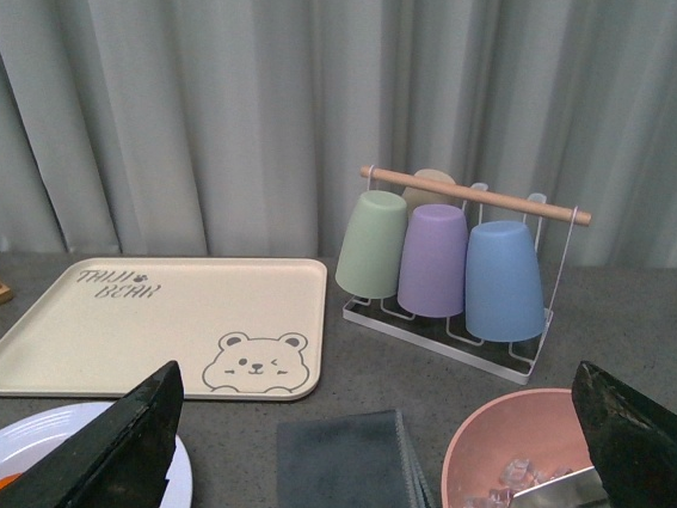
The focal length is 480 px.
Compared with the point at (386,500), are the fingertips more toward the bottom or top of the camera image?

top

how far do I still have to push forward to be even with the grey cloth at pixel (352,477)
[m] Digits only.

0.184

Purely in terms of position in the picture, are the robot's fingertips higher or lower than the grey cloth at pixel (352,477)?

higher

